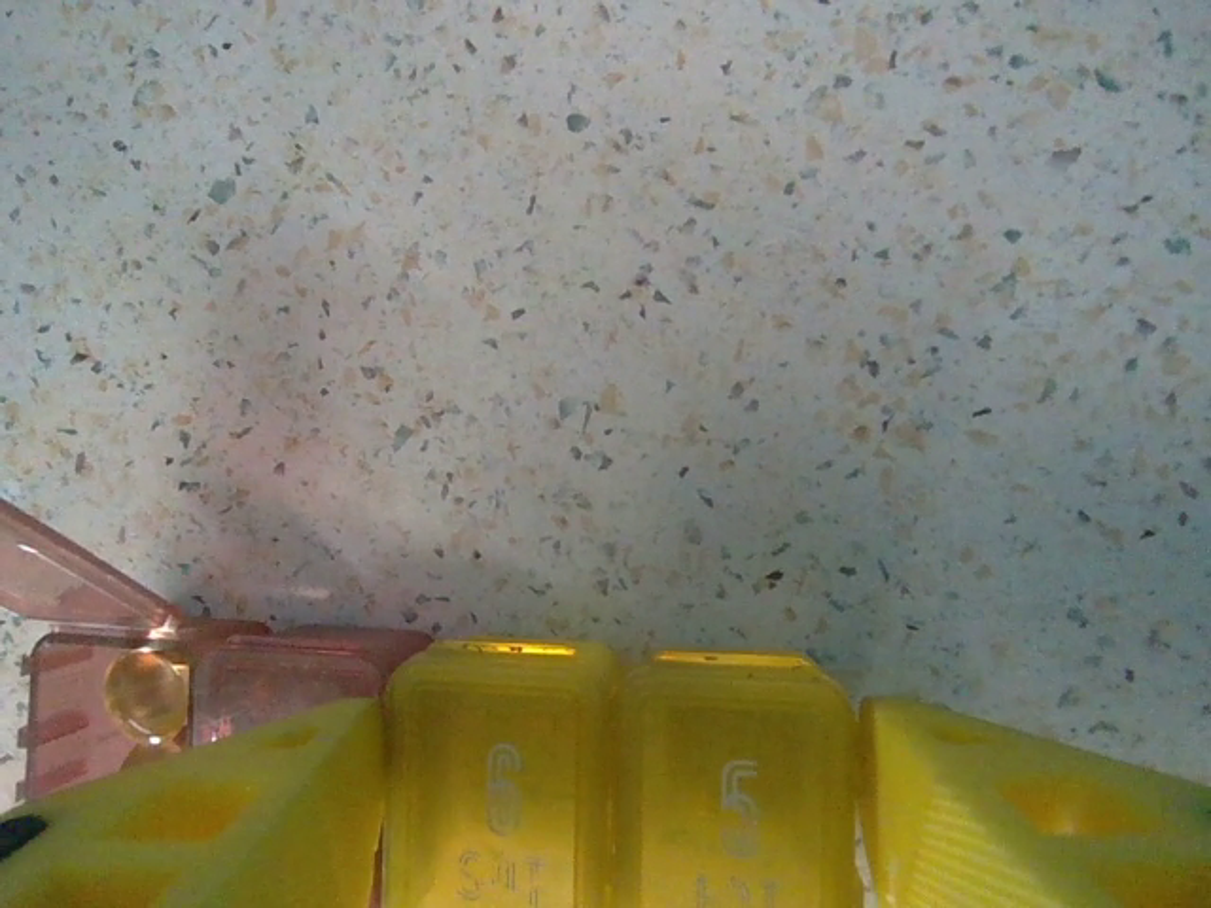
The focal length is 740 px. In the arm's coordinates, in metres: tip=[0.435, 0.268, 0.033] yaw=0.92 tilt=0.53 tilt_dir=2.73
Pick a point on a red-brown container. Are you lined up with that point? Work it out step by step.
Red-brown container: pixel (114, 663)
Going straight down, the gripper lands at: (619, 736)
Error right in the image ≈ -0.071 m
Error up in the image ≈ 0.007 m
Image right, in the arm's axes = (cos(yaw), sin(yaw)) = (cos(0.92), sin(0.92)) = (0.606, 0.796)
Image up, in the arm's axes = (-sin(yaw), cos(yaw)) = (-0.796, 0.606)
Move = error right * image right + error up * image up = -0.071 * (0.606, 0.796) + 0.007 * (-0.796, 0.606) = (-0.049, -0.052) m
Target = tip + move = (0.435, 0.268) + (-0.049, -0.052) = (0.386, 0.216) m
Length of the move = sqrt((-0.049)^2 + (-0.052)^2) = 0.071 m
Lined up (within 0.02 m)? 0.071 >= 0.02, so no
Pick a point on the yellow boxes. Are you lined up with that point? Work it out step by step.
Yellow boxes: pixel (615, 767)
Going straight down, the gripper lands at: (619, 736)
Error right in the image ≈ 0.000 m
Error up in the image ≈ -0.002 m
Image right, in the arm's axes = (cos(yaw), sin(yaw)) = (cos(0.92), sin(0.92)) = (0.606, 0.796)
Image up, in the arm's axes = (-sin(yaw), cos(yaw)) = (-0.796, 0.606)
Move = error right * image right + error up * image up = 0.000 * (0.606, 0.796) + (-0.002) * (-0.796, 0.606) = (0.002, -0.001) m
Target = tip + move = (0.435, 0.268) + (0.002, -0.001) = (0.437, 0.267) m
Length of the move = sqrt(0.002^2 + (-0.001)^2) = 0.002 m
Lined up (within 0.02 m)? 0.002 < 0.02, so yes
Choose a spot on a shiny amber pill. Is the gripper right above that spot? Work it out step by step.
Shiny amber pill: pixel (144, 693)
Going straight down, the gripper lands at: (619, 736)
Error right in the image ≈ -0.066 m
Error up in the image ≈ 0.004 m
Image right, in the arm's axes = (cos(yaw), sin(yaw)) = (cos(0.92), sin(0.92)) = (0.606, 0.796)
Image up, in the arm's axes = (-sin(yaw), cos(yaw)) = (-0.796, 0.606)
Move = error right * image right + error up * image up = -0.066 * (0.606, 0.796) + 0.004 * (-0.796, 0.606) = (-0.043, -0.050) m
Target = tip + move = (0.435, 0.268) + (-0.043, -0.050) = (0.392, 0.218) m
Length of the move = sqrt((-0.043)^2 + (-0.050)^2) = 0.066 m
Lined up (within 0.02 m)? 0.066 >= 0.02, so no
